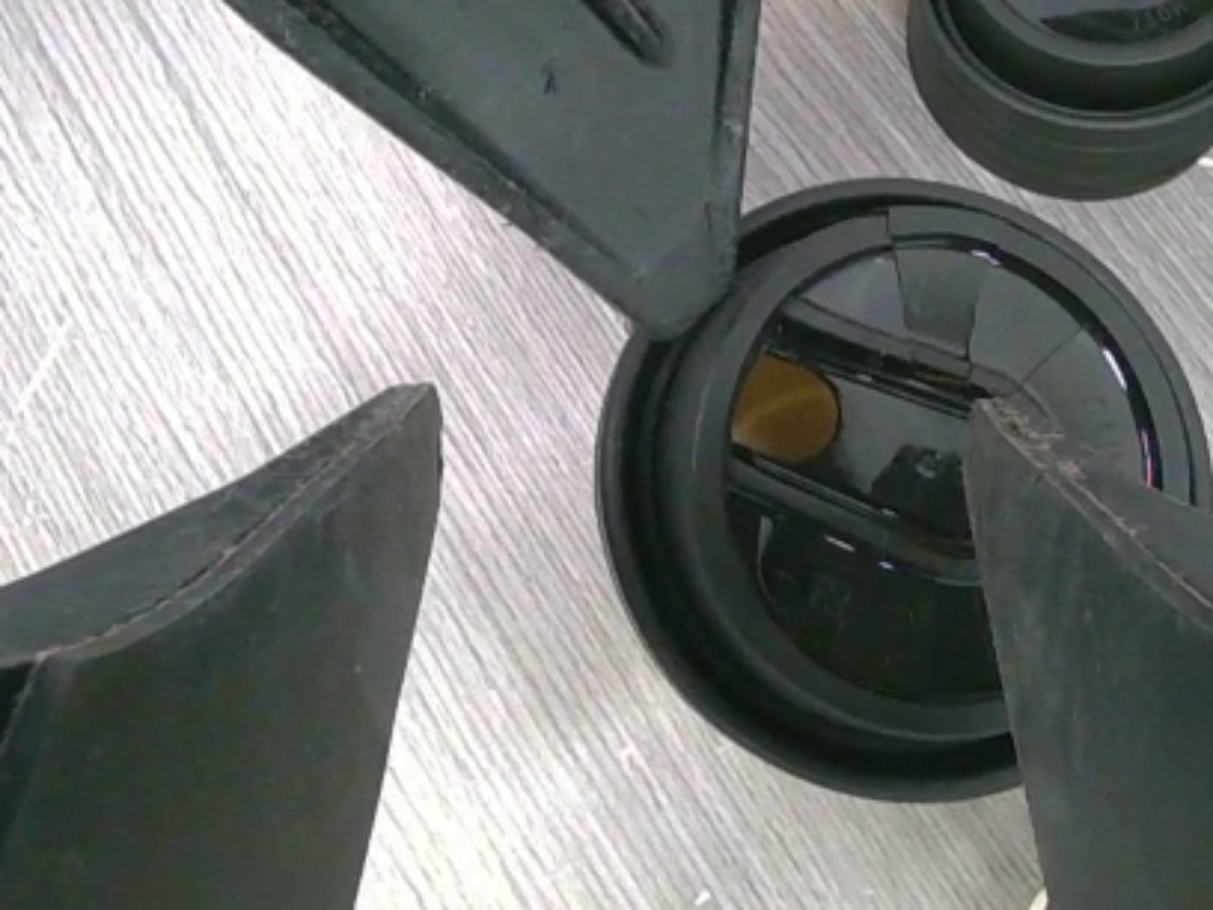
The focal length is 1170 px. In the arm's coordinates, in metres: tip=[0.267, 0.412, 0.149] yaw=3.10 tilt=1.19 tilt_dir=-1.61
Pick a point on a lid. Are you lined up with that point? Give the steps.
Lid: at (783, 447)
Where the gripper would land if lowered vertically: (696, 443)
Error right in the picture ≈ 0.012 m
Error up in the picture ≈ 0.000 m
Picture right, in the arm's axes = (cos(yaw), sin(yaw)) = (cos(3.10), sin(3.10)) = (-0.999, 0.042)
Picture up, in the arm's axes = (-sin(yaw), cos(yaw)) = (-0.042, -0.999)
Move = error right * picture right + error up * picture up = 0.012 * (-0.999, 0.042) + 0.000 * (-0.042, -0.999) = (-0.012, 0.001) m
Goal = tip + move = (0.267, 0.412) + (-0.012, 0.001) = (0.255, 0.413) m
Length of the move = sqrt((-0.012)^2 + 0.001^2) = 0.012 m
Lined up (within 0.02 m)? 0.012 < 0.02, so yes
